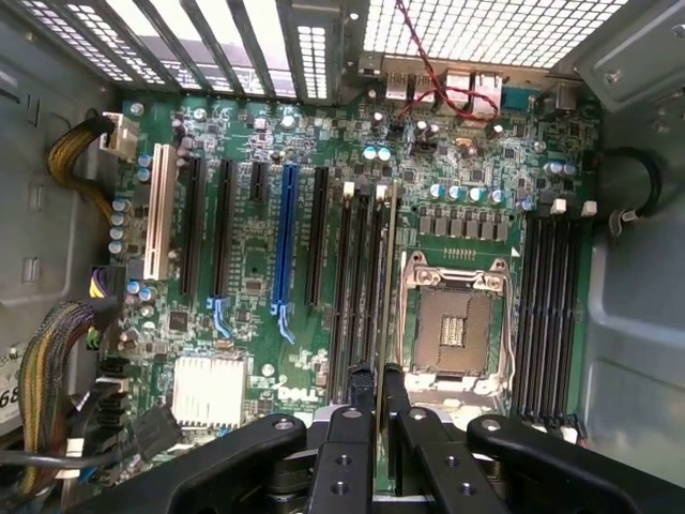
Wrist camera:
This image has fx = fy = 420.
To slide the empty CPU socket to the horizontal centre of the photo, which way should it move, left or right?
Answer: left
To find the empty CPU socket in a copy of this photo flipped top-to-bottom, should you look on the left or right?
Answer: right
